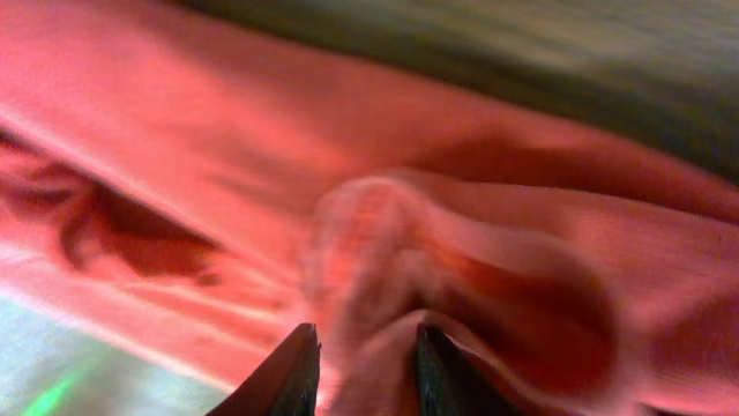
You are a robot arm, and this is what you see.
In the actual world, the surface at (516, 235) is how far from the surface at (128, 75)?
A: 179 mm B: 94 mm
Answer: B
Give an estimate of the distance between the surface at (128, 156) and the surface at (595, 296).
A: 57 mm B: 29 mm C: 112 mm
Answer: C
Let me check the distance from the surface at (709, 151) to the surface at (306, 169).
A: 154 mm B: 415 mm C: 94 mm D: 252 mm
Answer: C
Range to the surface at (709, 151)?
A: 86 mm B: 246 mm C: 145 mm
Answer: A
